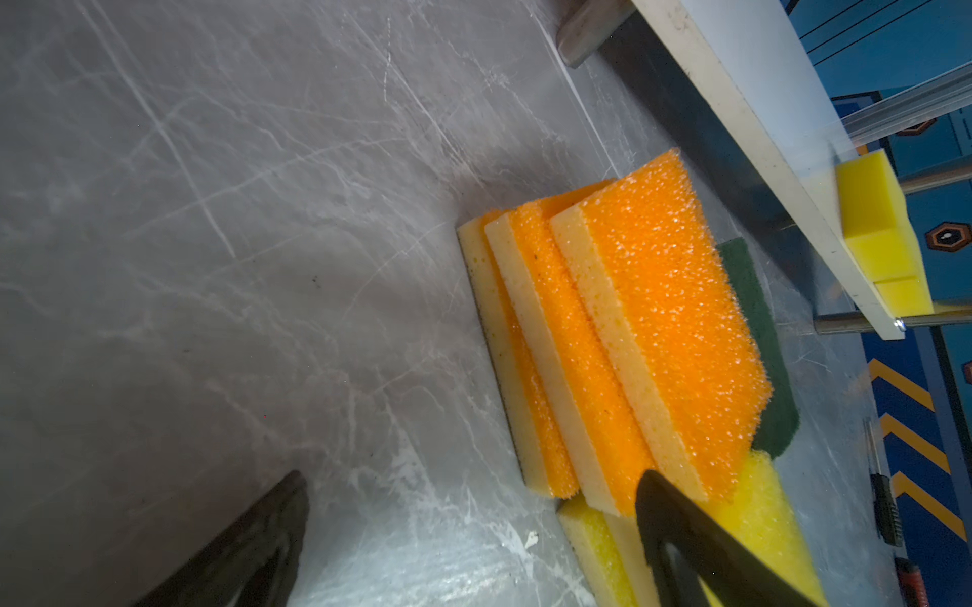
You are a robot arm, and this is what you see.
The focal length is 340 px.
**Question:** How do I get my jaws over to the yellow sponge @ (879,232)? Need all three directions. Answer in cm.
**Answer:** Right 33.3 cm / up 0.8 cm / forward 20.4 cm.

